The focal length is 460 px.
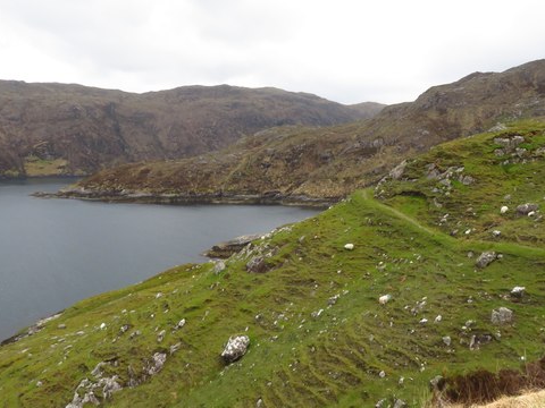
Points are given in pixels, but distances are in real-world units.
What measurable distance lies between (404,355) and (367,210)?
2355 cm

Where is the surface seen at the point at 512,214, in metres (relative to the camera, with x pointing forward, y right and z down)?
(39.98, 21.53, 0.98)

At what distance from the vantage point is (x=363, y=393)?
25.8 meters

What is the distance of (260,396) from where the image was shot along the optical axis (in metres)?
29.2

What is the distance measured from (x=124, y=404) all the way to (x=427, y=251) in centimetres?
2667

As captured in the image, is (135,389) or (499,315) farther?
(135,389)

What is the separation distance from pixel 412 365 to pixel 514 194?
1002 inches

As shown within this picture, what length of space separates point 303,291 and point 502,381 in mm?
21265

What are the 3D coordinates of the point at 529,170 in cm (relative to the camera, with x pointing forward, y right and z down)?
(4666, 2697, -350)

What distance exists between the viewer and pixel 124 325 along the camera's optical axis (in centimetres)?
4759

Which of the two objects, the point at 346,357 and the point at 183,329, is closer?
the point at 346,357

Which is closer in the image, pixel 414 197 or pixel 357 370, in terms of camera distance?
pixel 357 370

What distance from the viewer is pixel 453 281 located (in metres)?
31.9

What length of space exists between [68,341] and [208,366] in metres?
29.8

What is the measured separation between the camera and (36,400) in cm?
4087

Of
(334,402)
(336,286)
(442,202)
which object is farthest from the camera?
(442,202)

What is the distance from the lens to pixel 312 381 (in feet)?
92.9

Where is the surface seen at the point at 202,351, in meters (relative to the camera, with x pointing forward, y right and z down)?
(36.91, -5.50, 11.77)

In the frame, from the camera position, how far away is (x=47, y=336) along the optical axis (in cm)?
6640

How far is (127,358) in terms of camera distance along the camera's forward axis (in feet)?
132

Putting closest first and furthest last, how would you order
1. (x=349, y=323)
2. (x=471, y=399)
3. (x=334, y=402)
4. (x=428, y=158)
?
(x=471, y=399) → (x=334, y=402) → (x=349, y=323) → (x=428, y=158)

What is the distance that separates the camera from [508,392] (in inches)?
727

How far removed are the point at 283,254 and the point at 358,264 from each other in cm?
856
